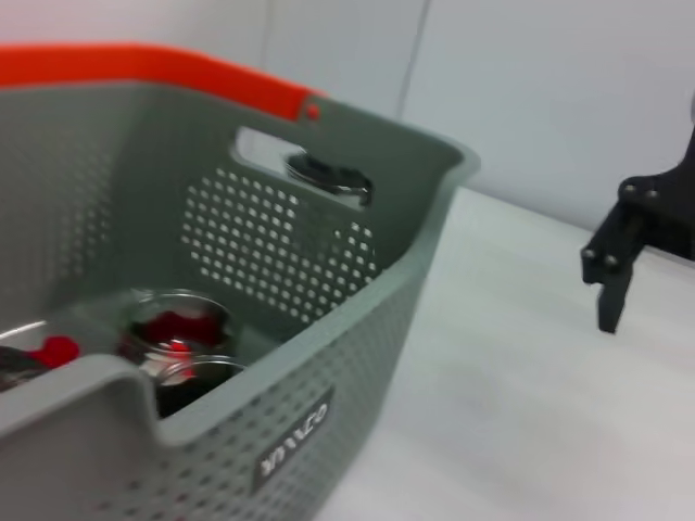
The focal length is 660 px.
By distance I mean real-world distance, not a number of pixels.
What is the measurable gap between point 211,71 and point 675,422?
1.423ft

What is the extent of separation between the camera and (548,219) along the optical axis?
887 millimetres

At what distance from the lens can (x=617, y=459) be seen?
461 millimetres

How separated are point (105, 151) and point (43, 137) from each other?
0.155 ft

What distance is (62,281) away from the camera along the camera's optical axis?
45.6 centimetres

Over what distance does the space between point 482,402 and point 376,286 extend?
0.799ft

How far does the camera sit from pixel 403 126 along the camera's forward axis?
39.7 cm

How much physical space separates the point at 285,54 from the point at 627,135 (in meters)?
0.437

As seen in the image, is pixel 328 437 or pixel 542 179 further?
pixel 542 179

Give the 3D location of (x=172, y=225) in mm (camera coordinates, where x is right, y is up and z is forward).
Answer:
(-124, 29, 489)

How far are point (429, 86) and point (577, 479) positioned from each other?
626 mm

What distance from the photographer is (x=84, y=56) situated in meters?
0.405

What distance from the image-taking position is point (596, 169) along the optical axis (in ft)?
2.819

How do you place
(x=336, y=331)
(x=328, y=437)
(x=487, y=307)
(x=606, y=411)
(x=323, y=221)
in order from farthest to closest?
(x=487, y=307), (x=606, y=411), (x=323, y=221), (x=328, y=437), (x=336, y=331)

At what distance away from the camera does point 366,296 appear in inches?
10.61

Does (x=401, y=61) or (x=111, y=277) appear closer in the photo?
(x=111, y=277)

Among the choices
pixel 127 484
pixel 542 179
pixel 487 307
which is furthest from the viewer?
pixel 542 179

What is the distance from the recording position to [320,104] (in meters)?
0.424

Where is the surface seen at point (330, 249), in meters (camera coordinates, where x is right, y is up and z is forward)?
(-0.007, 0.011, 0.446)

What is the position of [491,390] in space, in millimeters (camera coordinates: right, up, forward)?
(114, -95, 504)

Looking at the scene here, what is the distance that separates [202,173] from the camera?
1.547 ft

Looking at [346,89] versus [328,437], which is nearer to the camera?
[328,437]

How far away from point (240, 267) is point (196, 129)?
0.102m
